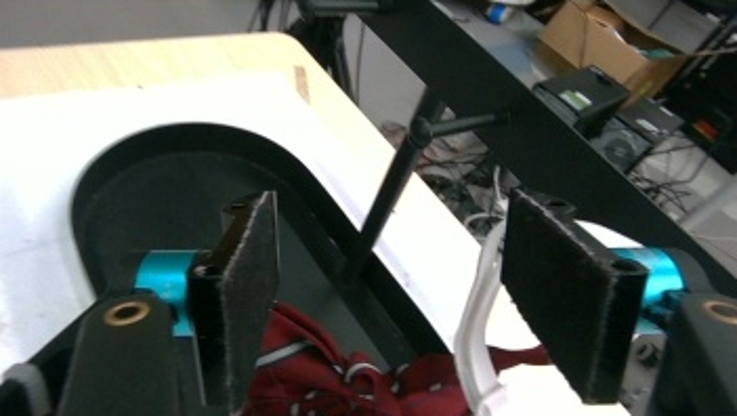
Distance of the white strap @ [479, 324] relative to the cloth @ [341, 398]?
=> 9.7 cm
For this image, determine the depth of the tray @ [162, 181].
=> 31.2 cm
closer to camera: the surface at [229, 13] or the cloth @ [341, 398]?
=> the cloth @ [341, 398]
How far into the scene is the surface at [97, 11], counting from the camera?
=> 147.2 cm
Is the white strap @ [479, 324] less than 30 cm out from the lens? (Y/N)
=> Y
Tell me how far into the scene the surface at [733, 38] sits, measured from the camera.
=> 218.2 cm
